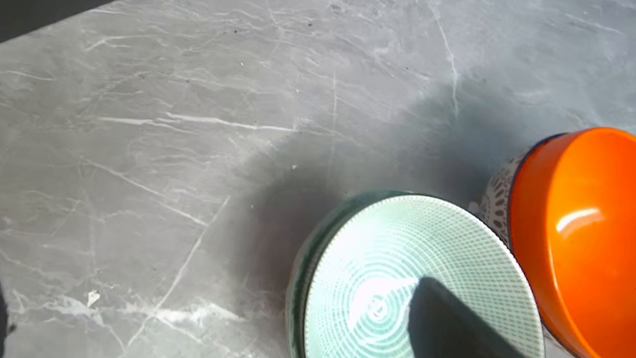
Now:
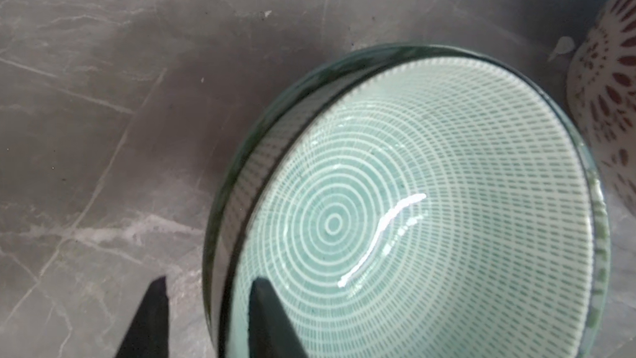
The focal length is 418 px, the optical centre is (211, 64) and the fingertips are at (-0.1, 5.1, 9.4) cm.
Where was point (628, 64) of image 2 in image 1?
[499, 215]
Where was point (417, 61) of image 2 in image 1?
[406, 196]
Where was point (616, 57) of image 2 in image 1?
[493, 211]
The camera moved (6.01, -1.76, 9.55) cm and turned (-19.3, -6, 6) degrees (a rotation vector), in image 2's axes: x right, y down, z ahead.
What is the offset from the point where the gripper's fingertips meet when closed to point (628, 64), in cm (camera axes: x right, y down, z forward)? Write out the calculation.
Match in image 1: (499, 215)
Lens distortion: small, but non-square pixels can throw off triangulation
Depth ≈ 12.4 cm
Right of the camera = (x - centre x) × depth / focal length = (628 - 211) × 12.4 / 418 = 12.4 cm
Down from the camera = (y - centre y) × depth / focal length = (64 - 64) × 12.4 / 418 = 0.0 cm
Offset = (right, down, depth) - fingertips = (12.4, 0.0, 12.4) - (-0.1, 5.1, 9.4) = (12.5, -5.1, 3.0) cm
Between the fingers? no
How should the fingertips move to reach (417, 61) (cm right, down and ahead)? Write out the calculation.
Match in image 1: (406, 196)
Lens distortion: small, but non-square pixels can throw off triangulation
Depth ≈ 9.8 cm
Right of the camera = (x - centre x) × depth / focal length = (417 - 211) × 9.8 / 418 = 4.8 cm
Down from the camera = (y - centre y) × depth / focal length = (61 - 64) × 9.8 / 418 = -0.1 cm
Offset = (right, down, depth) - fingertips = (4.8, -0.1, 9.8) - (-0.1, 5.1, 9.4) = (4.9, -5.2, 0.4) cm
Between the fingers? no
